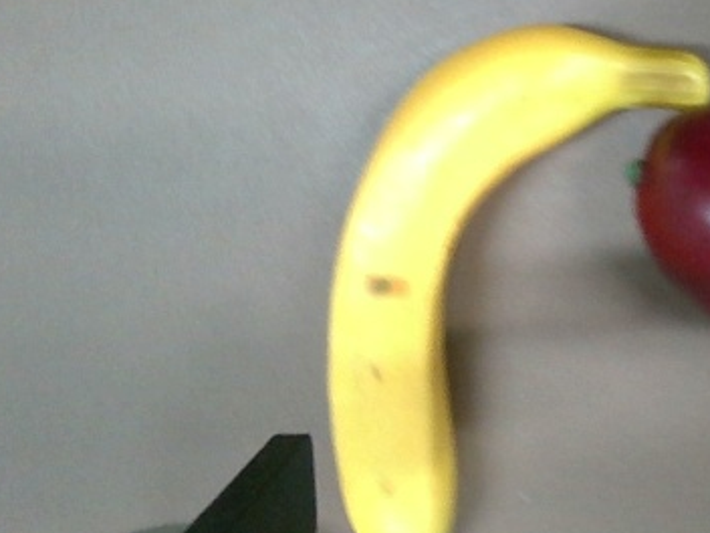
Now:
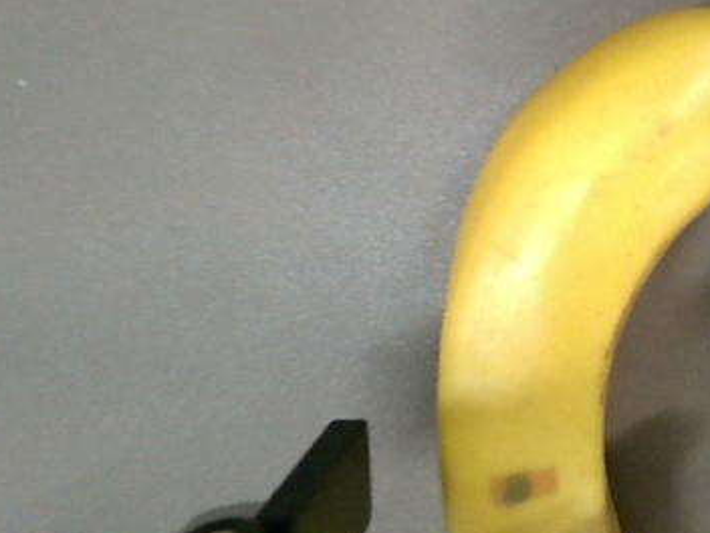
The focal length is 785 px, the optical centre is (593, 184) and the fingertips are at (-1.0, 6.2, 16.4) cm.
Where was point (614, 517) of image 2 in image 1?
[440, 325]
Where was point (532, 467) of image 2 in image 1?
[394, 277]
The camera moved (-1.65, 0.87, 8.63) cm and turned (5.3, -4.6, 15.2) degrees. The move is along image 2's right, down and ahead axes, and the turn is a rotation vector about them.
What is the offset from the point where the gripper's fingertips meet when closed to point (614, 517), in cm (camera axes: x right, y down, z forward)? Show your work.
In image 1: (440, 325)
Lens distortion: small
Without the rotation = (440, 325) rotated by (-5.3, 4.6, -15.2) degrees = (553, 426)
Disparity in y = 426 - 517 = -91 px
Pixels from centre = 426 - 184 = 242 px
Depth = (focal length · move down - pixels from centre · move ahead) / disparity = (785 · 0.87 - 242 · 8.63) / (-91) = (682.95 - 2088.46) / (-91) = -1405.51 / (-91) = 15.4 cm
Right of the camera = (x - centre x) · depth / focal length = (614 - 593) · 15.4 / 785 = 0.4 cm
Down from the camera = (y - centre y) · depth / focal length = (517 - 184) · 15.4 / 785 = 6.5 cm
From the fingertips = (right, down, depth) - fingertips = (0.4, 6.5, 15.4) - (-1.0, 6.2, 16.4) = (1.4, 0.3, -1.0) cm
Would the fingertips close on that exact spot? yes
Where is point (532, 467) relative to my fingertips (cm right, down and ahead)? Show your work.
In image 1: (394, 277)
Lens distortion: small
Without the rotation = (394, 277) rotated by (-5.3, 4.6, -15.2) degrees = (497, 390)
Disparity in y = 390 - 467 = -77 px
Pixels from centre = 390 - 184 = 206 px
Depth = (focal length · move down - pixels from centre · move ahead) / disparity = (785 · 0.87 - 206 · 8.63) / (-77) = (682.95 - 1777.78) / (-77) = -1094.83 / (-77) = 14.2 cm
Right of the camera = (x - centre x) · depth / focal length = (532 - 593) · 14.2 / 785 = -1.1 cm
Down from the camera = (y - centre y) · depth / focal length = (467 - 184) · 14.2 / 785 = 5.1 cm
From the fingertips = (right, down, depth) - fingertips = (-1.1, 5.1, 14.2) - (-1.0, 6.2, 16.4) = (-0.1, -1.1, -2.2) cm
Would the fingertips close on that exact spot? maybe
